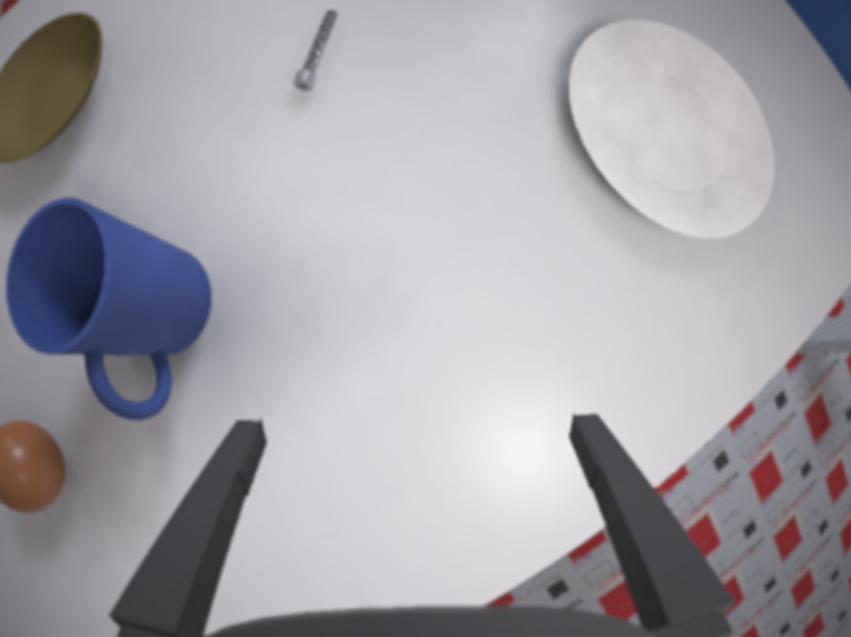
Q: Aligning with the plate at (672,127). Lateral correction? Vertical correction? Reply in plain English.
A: Needs 19.2 cm to the right and 7.8 cm up to point at the plate at (672,127).
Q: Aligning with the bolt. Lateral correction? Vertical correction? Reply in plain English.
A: Needs 6.5 cm to the left and 12.4 cm up to point at the bolt.
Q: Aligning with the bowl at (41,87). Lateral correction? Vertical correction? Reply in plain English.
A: Needs 33.5 cm to the left and 14.1 cm up to point at the bowl at (41,87).
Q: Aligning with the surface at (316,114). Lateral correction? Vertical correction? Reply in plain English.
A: Needs 6.5 cm to the left and 7.7 cm up to point at the surface at (316,114).
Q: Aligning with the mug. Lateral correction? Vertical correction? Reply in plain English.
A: Needs 13.0 cm to the left and 0.3 cm up to point at the mug.
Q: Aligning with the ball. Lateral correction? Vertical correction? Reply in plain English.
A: Needs 25.2 cm to the left and 9.9 cm down to point at the ball.
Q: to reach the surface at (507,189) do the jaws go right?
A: Yes
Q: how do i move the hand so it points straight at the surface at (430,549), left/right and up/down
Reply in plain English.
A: 0.7 cm to the right and 16.9 cm down in the gripper frame.
